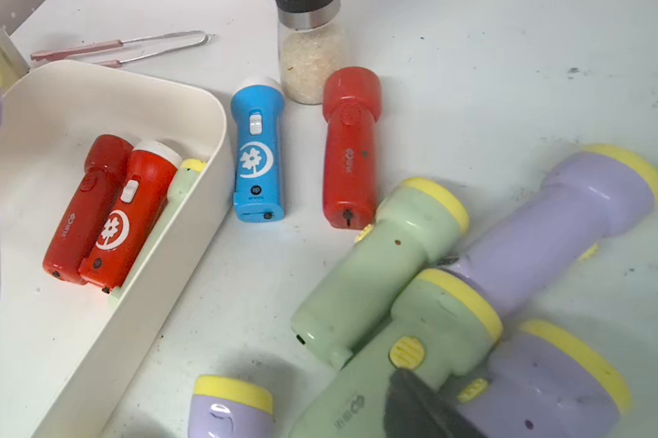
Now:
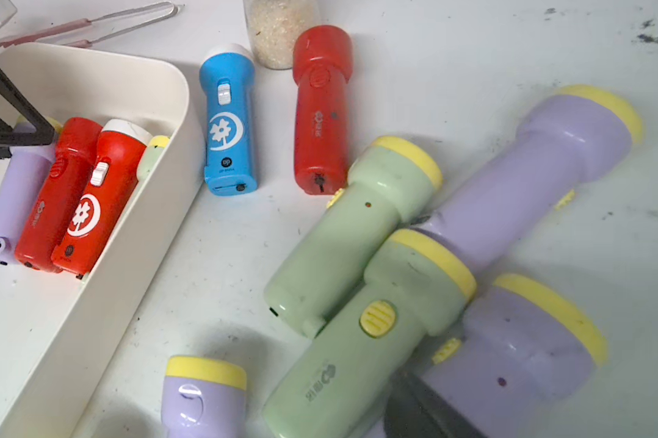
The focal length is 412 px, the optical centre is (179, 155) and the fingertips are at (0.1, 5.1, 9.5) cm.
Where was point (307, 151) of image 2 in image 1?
[337, 186]
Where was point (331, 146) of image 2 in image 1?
[360, 182]
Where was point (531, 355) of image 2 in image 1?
[558, 401]
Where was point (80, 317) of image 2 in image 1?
[112, 331]
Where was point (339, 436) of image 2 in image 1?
out of view
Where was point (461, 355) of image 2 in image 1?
[487, 396]
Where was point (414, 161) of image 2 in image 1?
[443, 204]
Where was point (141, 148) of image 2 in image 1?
[172, 169]
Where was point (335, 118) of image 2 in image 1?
[365, 157]
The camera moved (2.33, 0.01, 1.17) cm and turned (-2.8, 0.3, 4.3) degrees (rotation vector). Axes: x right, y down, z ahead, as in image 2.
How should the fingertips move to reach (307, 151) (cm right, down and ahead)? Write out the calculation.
Same point in image 1: (337, 186)
Lens distortion: small
Corrected for the turn = (337, 186) rotated by (2.8, -0.3, -4.3) degrees = (335, 154)
Disparity in x = 335 - 307 = 28 px
Pixels from centre = 335 - 179 = 156 px
Depth = (focal length · move right - pixels from centre · move ahead) / disparity = (412 · 2.33 - 156 · 1.17) / 28 = (959.96 - 182.52) / 28 = 777.44 / 28 = 27.8 cm
Right of the camera = (x - centre x) · depth / focal length = (307 - 179) · 27.8 / 412 = 8.6 cm
Down from the camera = (y - centre y) · depth / focal length = (151 - 155) · 27.8 / 412 = -0.3 cm
Offset = (right, down, depth) - fingertips = (8.6, -0.3, 27.8) - (0.1, 5.1, 9.5) = (8.5, -5.4, 18.3) cm
Between the fingers? no
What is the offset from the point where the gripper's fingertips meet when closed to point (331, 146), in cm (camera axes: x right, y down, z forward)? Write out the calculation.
Same point in image 1: (360, 182)
Lens distortion: small
Corrected for the turn = (360, 182) rotated by (2.8, -0.3, -4.3) degrees = (358, 148)
Disparity in x = 358 - 331 = 27 px
Pixels from centre = 358 - 179 = 179 px
Depth = (focal length · move right - pixels from centre · move ahead) / disparity = (412 · 2.33 - 179 · 1.17) / 27 = (959.96 - 209.43) / 27 = 750.53 / 27 = 27.8 cm
Right of the camera = (x - centre x) · depth / focal length = (331 - 179) · 27.8 / 412 = 10.3 cm
Down from the camera = (y - centre y) · depth / focal length = (146 - 155) · 27.8 / 412 = -0.6 cm
Offset = (right, down, depth) - fingertips = (10.3, -0.6, 27.8) - (0.1, 5.1, 9.5) = (10.2, -5.7, 18.3) cm
Between the fingers? no
